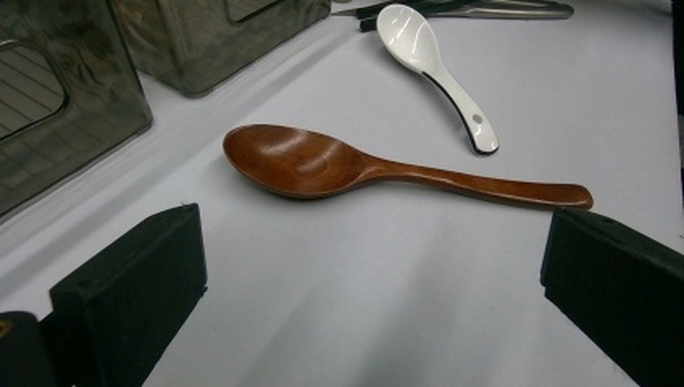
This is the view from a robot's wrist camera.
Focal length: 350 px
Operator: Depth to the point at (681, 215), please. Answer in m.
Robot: about 0.184 metres
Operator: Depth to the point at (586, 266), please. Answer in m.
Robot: about 0.069 metres
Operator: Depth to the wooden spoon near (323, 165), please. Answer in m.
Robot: about 0.166 metres
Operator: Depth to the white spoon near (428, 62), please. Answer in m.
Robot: about 0.232 metres
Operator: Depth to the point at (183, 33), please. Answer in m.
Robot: about 0.176 metres
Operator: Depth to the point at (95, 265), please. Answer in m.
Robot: about 0.062 metres
